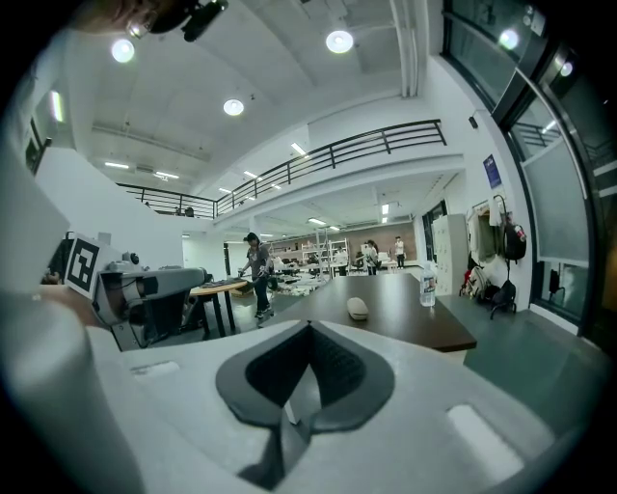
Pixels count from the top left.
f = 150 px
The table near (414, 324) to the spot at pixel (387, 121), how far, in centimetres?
approx 424.8 cm
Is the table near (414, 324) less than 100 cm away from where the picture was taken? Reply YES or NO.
YES
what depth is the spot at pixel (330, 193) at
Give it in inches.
It's 124.4 in away.
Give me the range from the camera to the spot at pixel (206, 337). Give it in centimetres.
167.5 cm.
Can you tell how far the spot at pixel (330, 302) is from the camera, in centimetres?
It's 85.2 cm away.
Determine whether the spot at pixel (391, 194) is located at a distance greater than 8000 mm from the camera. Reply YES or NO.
NO
